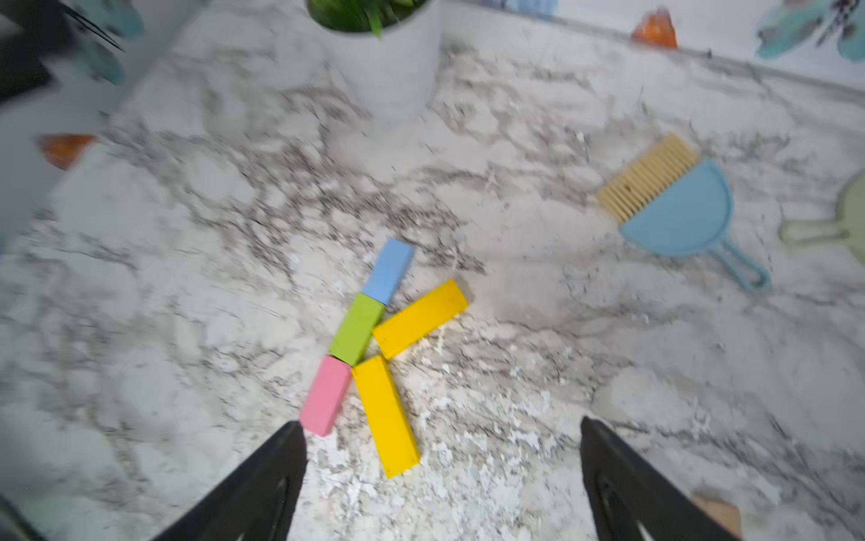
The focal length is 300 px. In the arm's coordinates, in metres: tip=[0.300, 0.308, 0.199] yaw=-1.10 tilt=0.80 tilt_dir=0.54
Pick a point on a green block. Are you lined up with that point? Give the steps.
Green block: at (352, 336)
Spot straight below the gripper: (451, 403)
Error right in the image ≈ -0.092 m
Error up in the image ≈ 0.055 m
Image right, in the arm's axes = (cos(yaw), sin(yaw)) = (cos(-1.10), sin(-1.10)) = (0.454, -0.891)
Image up, in the arm's axes = (-sin(yaw), cos(yaw)) = (0.891, 0.454)
Move = error right × image right + error up × image up = -0.092 × (0.454, -0.891) + 0.055 × (0.891, 0.454) = (0.007, 0.107) m
New position = tip + move = (0.300, 0.308) + (0.007, 0.107) = (0.307, 0.415) m
Length of the move = √(0.007² + 0.107²) = 0.107 m
Lined up (within 0.02 m)? 0.107 ≥ 0.02, so no
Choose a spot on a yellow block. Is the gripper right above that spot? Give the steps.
Yellow block: at (380, 397)
Spot straight below the gripper: (451, 403)
Error right in the image ≈ -0.063 m
Error up in the image ≈ 0.005 m
Image right, in the arm's axes = (cos(yaw), sin(yaw)) = (cos(-1.10), sin(-1.10)) = (0.454, -0.891)
Image up, in the arm's axes = (-sin(yaw), cos(yaw)) = (0.891, 0.454)
Move = error right × image right + error up × image up = -0.063 × (0.454, -0.891) + 0.005 × (0.891, 0.454) = (-0.024, 0.058) m
New position = tip + move = (0.300, 0.308) + (-0.024, 0.058) = (0.276, 0.366) m
Length of the move = √((-0.024)² + 0.058²) = 0.063 m
Lined up (within 0.02 m)? 0.063 ≥ 0.02, so no
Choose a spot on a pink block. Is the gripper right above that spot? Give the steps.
Pink block: at (331, 380)
Spot straight below the gripper: (451, 403)
Error right in the image ≈ -0.109 m
Error up in the image ≈ 0.019 m
Image right, in the arm's axes = (cos(yaw), sin(yaw)) = (cos(-1.10), sin(-1.10)) = (0.454, -0.891)
Image up, in the arm's axes = (-sin(yaw), cos(yaw)) = (0.891, 0.454)
Move = error right × image right + error up × image up = -0.109 × (0.454, -0.891) + 0.019 × (0.891, 0.454) = (-0.033, 0.106) m
New position = tip + move = (0.300, 0.308) + (-0.033, 0.106) = (0.267, 0.414) m
Length of the move = √((-0.033)² + 0.106²) = 0.111 m
Lined up (within 0.02 m)? 0.111 ≥ 0.02, so no
